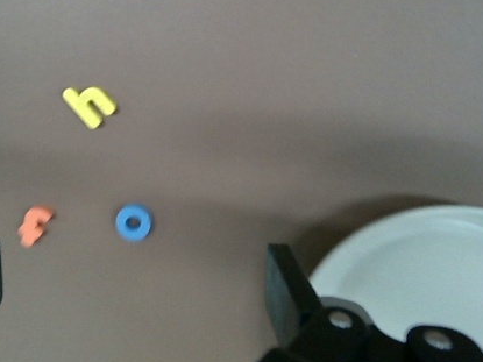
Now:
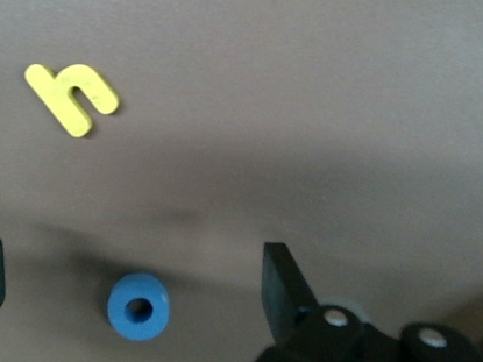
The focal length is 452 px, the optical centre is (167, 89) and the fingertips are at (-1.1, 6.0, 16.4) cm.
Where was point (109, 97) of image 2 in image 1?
[110, 105]
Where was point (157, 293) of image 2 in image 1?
[142, 214]
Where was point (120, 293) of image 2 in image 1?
[120, 216]
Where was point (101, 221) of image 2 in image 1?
[108, 173]
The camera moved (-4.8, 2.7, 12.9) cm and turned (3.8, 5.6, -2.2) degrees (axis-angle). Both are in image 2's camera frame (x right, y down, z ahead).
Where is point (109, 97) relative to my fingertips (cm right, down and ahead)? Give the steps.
In image 1: (110, 105)
Lens distortion: small
Without the rotation = (110, 105) rotated by (-3.8, -5.6, 2.2) degrees = (63, 133)
Shift in x = 63 - 109 = -46 px
Pixels from centre = 63 - 167 = -104 px
Depth = (focal length * move right - pixels from centre * move ahead) / shift = (452 * (-4.8) - (-104) * 12.9) / (-46) = (-2169.6 - (-1341.6)) / (-46) = -828 / (-46) = 18.0 cm
Right of the camera = (x - centre x) * depth / focal length = (109 - 167) * 18.0 / 452 = -2.3 cm
Down from the camera = (y - centre y) * depth / focal length = (97 - 89) * 18.0 / 452 = 0.3 cm
From the fingertips = (right, down, depth) - fingertips = (-2.3, 0.3, 18.0) - (-1.1, 6.0, 16.4) = (-1.2, -5.7, 1.6) cm
Is that point where the fingertips would close? no
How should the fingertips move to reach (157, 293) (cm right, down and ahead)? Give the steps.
In image 1: (142, 214)
Lens distortion: small
Without the rotation = (142, 214) rotated by (-3.8, -5.6, 2.2) degrees = (91, 247)
Shift in x = 91 - 157 = -66 px
Pixels from centre = 91 - 167 = -76 px
Depth = (focal length * move right - pixels from centre * move ahead) / shift = (452 * (-4.8) - (-76) * 12.9) / (-66) = (-2169.6 - (-980.4)) / (-66) = -1189.2 / (-66) = 18.0 cm
Right of the camera = (x - centre x) * depth / focal length = (157 - 167) * 18.0 / 452 = -0.4 cm
Down from the camera = (y - centre y) * depth / focal length = (293 - 89) * 18.0 / 452 = 8.1 cm
From the fingertips = (right, down, depth) - fingertips = (-0.4, 8.1, 18.0) - (-1.1, 6.0, 16.4) = (0.7, 2.1, 1.6) cm
Is that point where the fingertips would close? no
